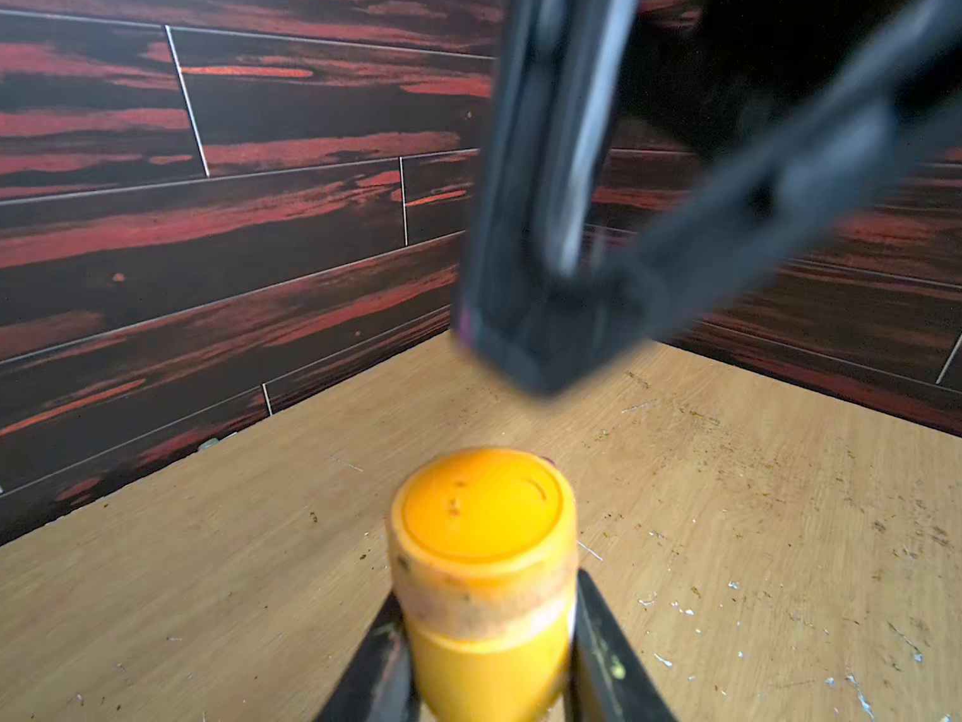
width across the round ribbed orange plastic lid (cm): 3
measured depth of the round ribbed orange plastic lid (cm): 7
